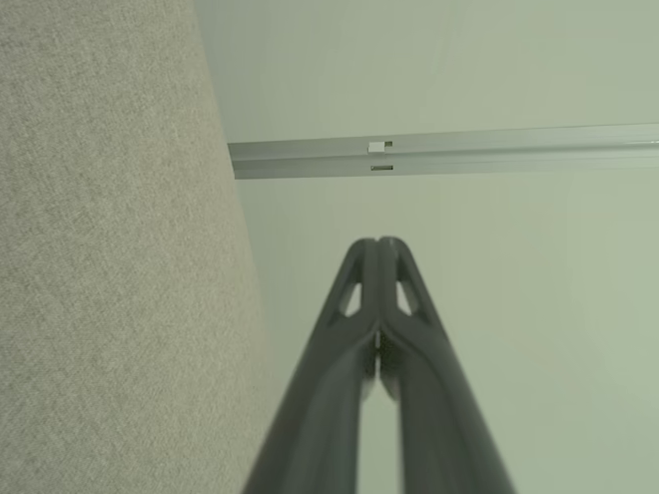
depth of the point at (408, 59) -> 23.9 inches
depth of the point at (251, 339) -> 17.0 inches
depth of the point at (549, 429) -> 38.8 inches
depth of the point at (382, 59) -> 24.2 inches
